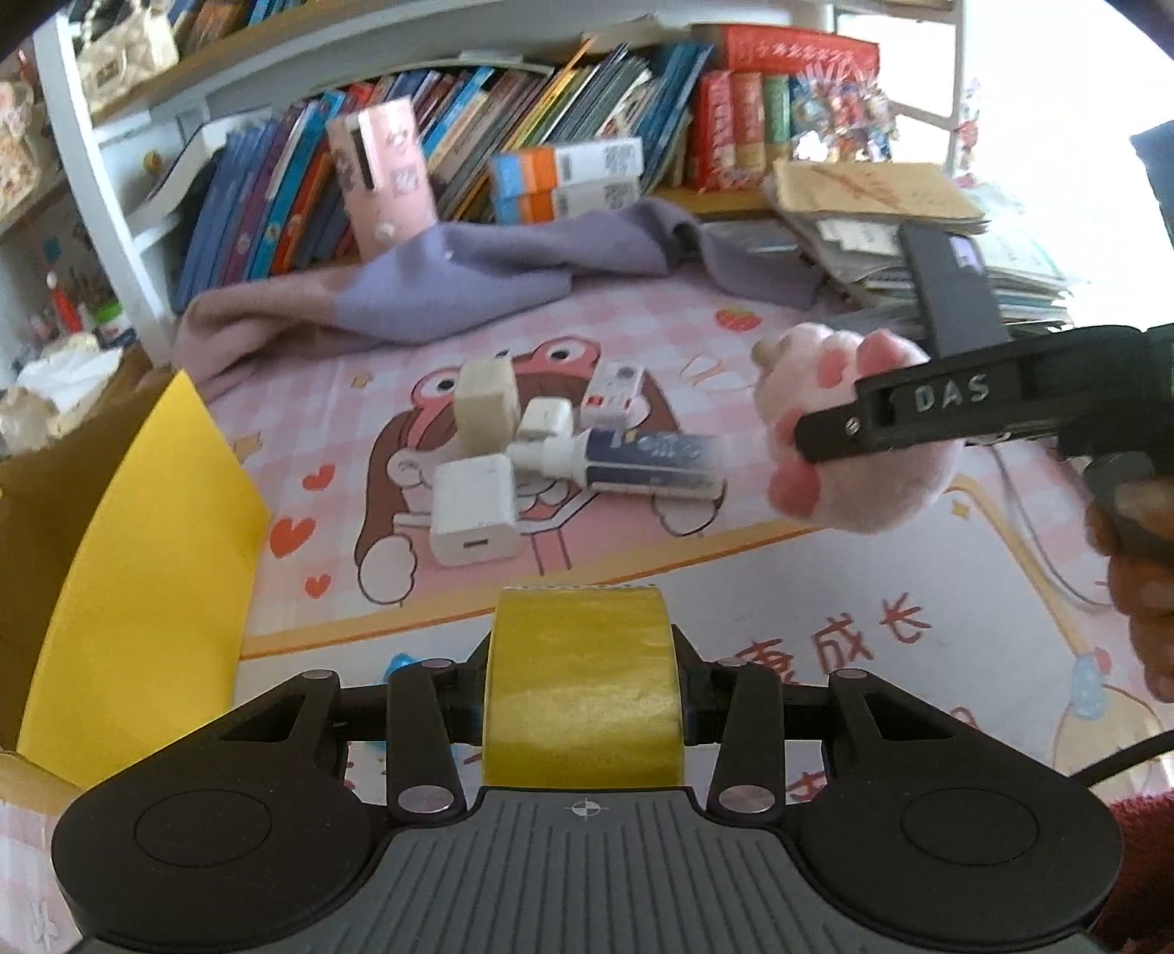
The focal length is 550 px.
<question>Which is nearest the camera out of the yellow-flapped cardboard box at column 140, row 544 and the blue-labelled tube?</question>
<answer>the yellow-flapped cardboard box</answer>
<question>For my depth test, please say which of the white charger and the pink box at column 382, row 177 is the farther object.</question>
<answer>the pink box</answer>
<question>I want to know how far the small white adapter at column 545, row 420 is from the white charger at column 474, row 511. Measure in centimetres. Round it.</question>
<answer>about 7cm</answer>
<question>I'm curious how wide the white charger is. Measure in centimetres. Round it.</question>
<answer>about 4cm</answer>
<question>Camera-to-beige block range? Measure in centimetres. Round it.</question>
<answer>about 29cm</answer>
